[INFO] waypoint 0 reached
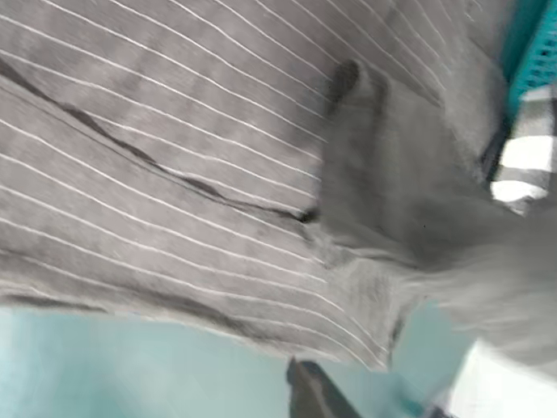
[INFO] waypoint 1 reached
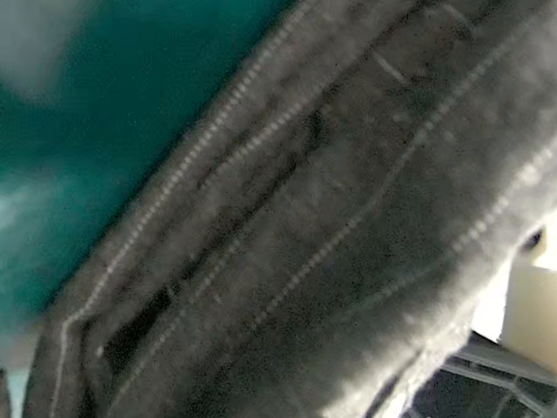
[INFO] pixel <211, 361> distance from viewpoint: 8.9 cm
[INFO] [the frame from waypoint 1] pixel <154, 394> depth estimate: 8.7 cm
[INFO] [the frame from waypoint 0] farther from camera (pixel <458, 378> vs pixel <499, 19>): pixel <458, 378>
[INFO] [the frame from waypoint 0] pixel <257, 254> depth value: 35.3 cm
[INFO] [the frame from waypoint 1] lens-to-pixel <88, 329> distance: 8.9 cm
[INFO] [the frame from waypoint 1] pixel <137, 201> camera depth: 8.2 cm
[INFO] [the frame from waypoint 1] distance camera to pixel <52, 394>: 8.4 cm
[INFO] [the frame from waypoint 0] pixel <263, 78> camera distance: 29.9 cm
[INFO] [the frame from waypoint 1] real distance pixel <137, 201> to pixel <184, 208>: 0.8 cm
